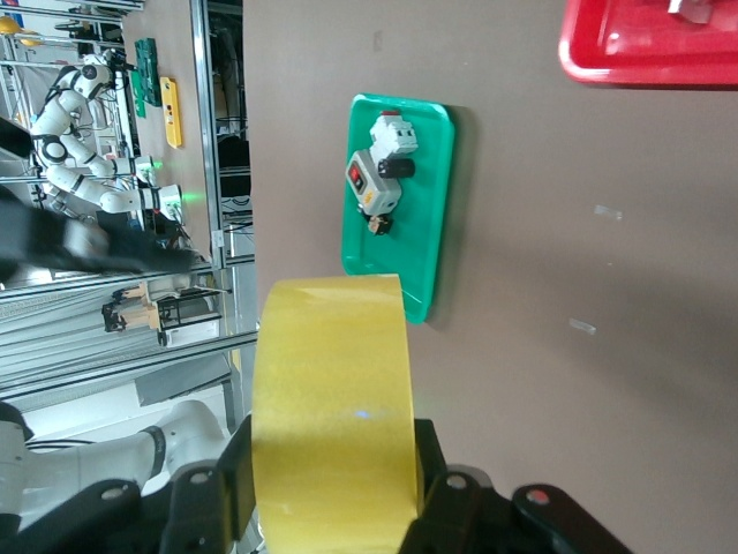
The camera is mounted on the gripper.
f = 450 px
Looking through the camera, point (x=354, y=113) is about 0.766 m away.
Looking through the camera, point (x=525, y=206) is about 0.534 m away.
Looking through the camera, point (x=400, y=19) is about 0.670 m away.
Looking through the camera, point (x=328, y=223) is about 0.992 m away.
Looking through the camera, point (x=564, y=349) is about 0.519 m away.
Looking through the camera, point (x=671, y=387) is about 0.423 m away.
